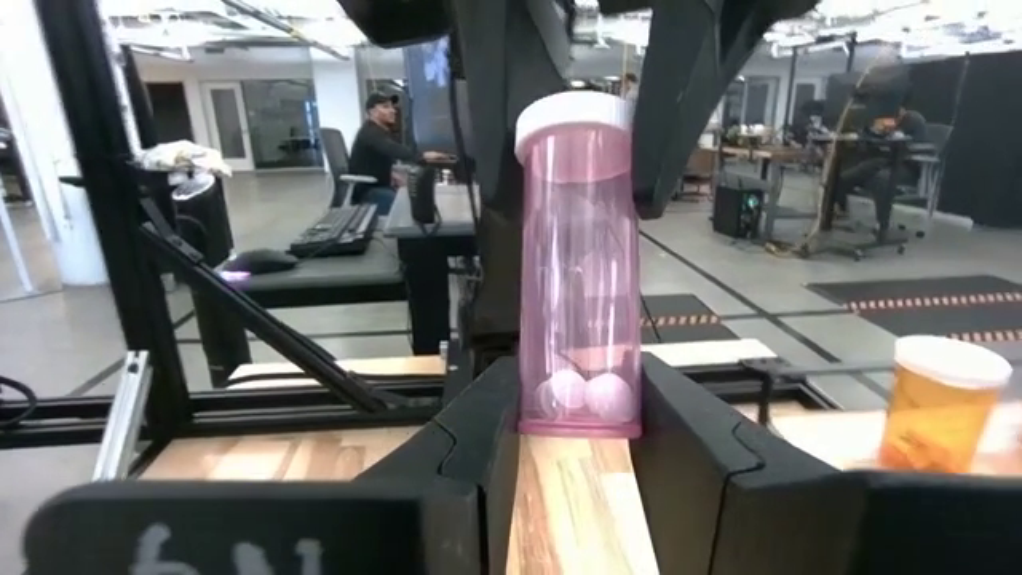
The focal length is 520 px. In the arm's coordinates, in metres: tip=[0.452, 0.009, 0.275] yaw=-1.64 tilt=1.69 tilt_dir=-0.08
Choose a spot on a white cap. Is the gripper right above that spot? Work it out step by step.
White cap: pixel (583, 106)
Where the gripper would land: (568, 377)
Offset right in the image ~ 0.004 m
Offset up in the image ~ 0.005 m
Image right, in the arm's axes = (cos(yaw), sin(yaw)) = (cos(-1.64), sin(-1.64)) = (-0.069, -0.998)
Image up, in the arm's axes = (-sin(yaw), cos(yaw)) = (0.998, -0.069)
Move = offset right * image right + offset up * image up = 0.004 * (-0.069, -0.998) + 0.005 * (0.998, -0.069) = (0.005, -0.004) m
Target = tip + move = (0.452, 0.009) + (0.005, -0.004) = (0.457, 0.005) m
Length of the move = sqrt(0.005**2 + (-0.004)**2) = 0.006 m
Lined up (within 0.02 m)? 0.006 < 0.02, so yes
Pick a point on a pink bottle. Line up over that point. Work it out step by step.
Pink bottle: pixel (580, 344)
Where the gripper would land: (568, 377)
Offset right in the image ~ 0.001 m
Offset up in the image ~ -0.011 m, after correcting for the viewing angle (in raw pixels, the point is above the landing spot)
Image right, in the arm's axes = (cos(yaw), sin(yaw)) = (cos(-1.64), sin(-1.64)) = (-0.069, -0.998)
Image up, in the arm's axes = (-sin(yaw), cos(yaw)) = (0.998, -0.069)
Move = offset right * image right + offset up * image up = 0.001 * (-0.069, -0.998) + (-0.011) * (0.998, -0.069) = (-0.011, 0.000) m
Target = tip + move = (0.452, 0.009) + (-0.011, 0.000) = (0.441, 0.009) m
Length of the move = sqrt((-0.011)**2 + 0.000**2) = 0.011 m
Lined up already (within 0.02 m)? 0.011 < 0.02, so yes
